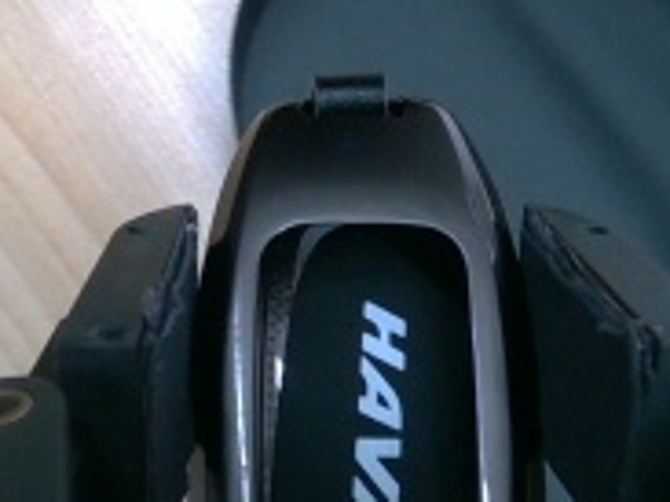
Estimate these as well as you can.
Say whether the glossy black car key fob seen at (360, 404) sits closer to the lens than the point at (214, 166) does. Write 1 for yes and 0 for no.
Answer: 1
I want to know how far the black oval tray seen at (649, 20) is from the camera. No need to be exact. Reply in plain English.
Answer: Approximately 23 centimetres.
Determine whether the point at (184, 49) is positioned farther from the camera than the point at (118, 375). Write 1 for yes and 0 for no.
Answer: 1
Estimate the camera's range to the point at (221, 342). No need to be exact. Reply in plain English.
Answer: It's about 9 centimetres away.
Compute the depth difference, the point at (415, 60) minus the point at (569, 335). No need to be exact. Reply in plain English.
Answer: The point at (415, 60) sits 14 centimetres further back.
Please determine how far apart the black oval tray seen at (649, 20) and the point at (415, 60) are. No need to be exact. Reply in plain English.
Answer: Looks like 7 centimetres.
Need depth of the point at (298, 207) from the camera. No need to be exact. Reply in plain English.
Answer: Its depth is about 9 centimetres.
